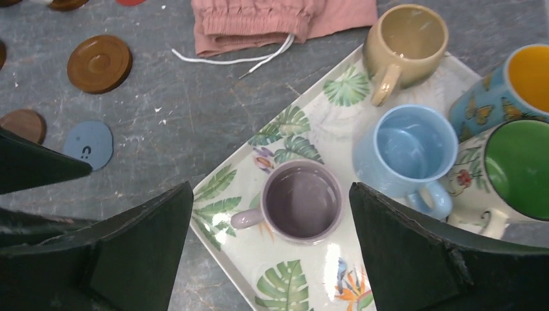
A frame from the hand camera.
If you measured from the camera, would the rounded beige mug at column 406, row 40 or the rimmed brown disc at column 100, row 61 be closer?
the rounded beige mug
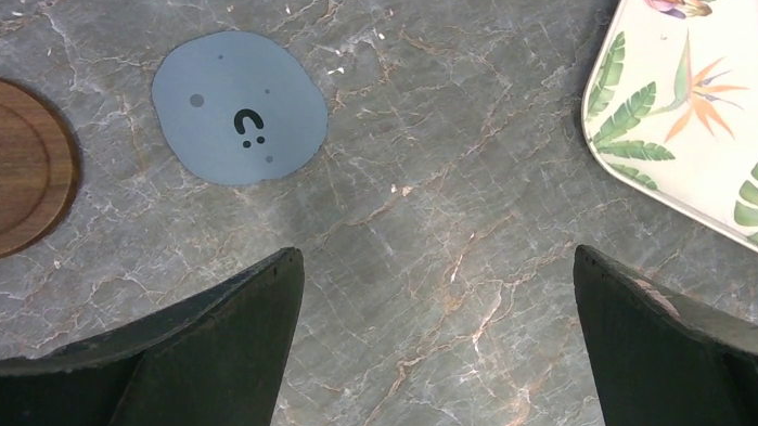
If you measured from the camera, would the leaf-patterned tray at column 740, row 106 or the blue coaster at column 238, row 99 be closer?
the blue coaster
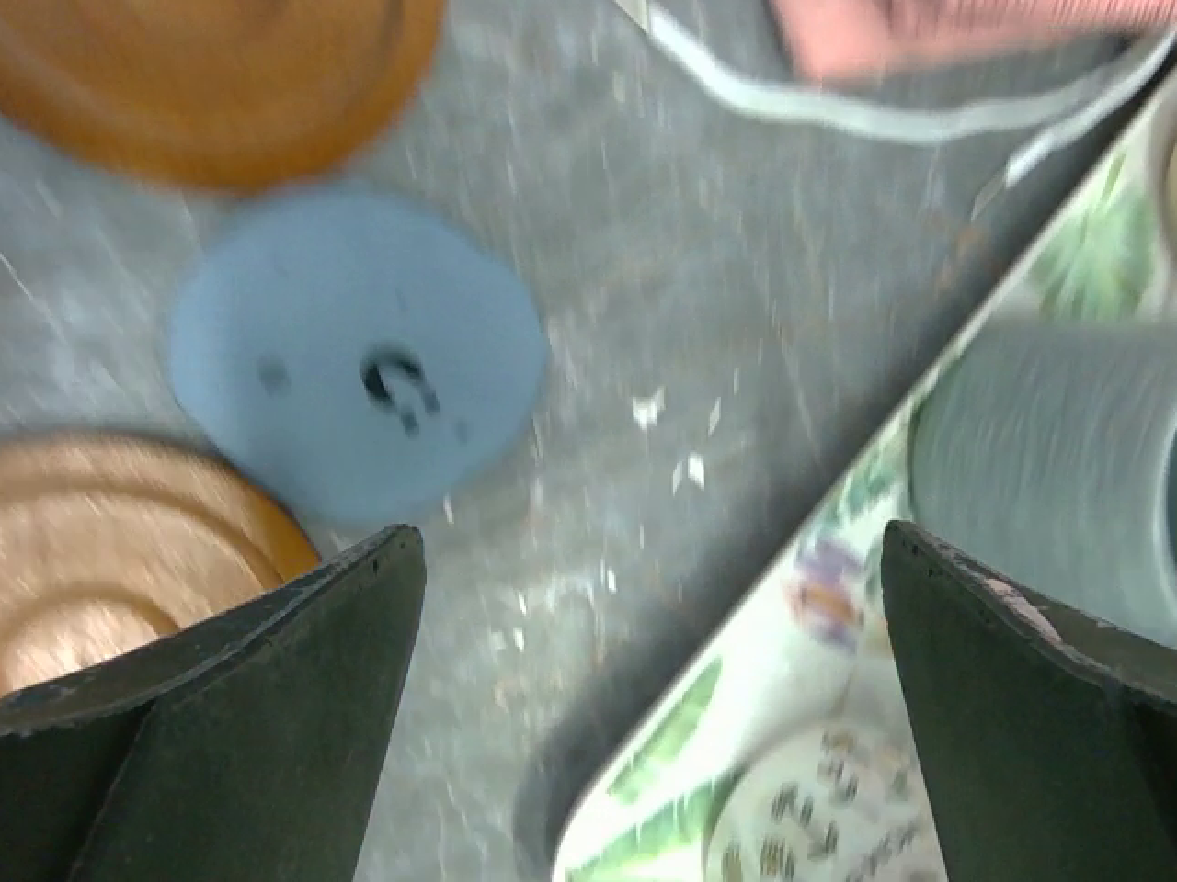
If you measured from the camera, would the blue coaster at column 361, row 348 or the ringed brown coaster at column 205, row 92 be closer?
the ringed brown coaster
